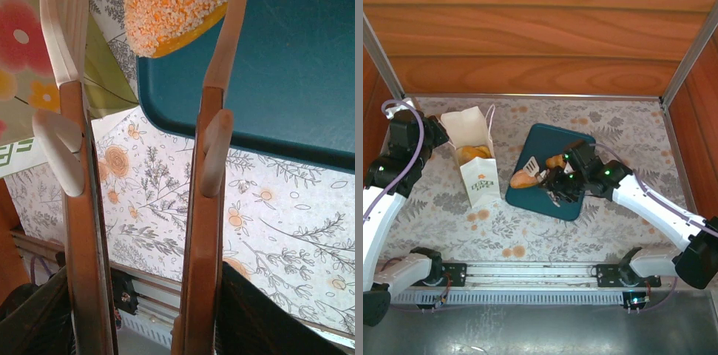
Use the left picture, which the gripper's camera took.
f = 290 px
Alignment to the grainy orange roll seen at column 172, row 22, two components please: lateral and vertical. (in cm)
Right: 1.8 centimetres and up: 7.9 centimetres.

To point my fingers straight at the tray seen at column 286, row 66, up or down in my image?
Up.

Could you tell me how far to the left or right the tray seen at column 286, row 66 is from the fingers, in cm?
Right: 9.6 centimetres.

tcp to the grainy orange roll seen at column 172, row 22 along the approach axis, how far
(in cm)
13.6 centimetres.

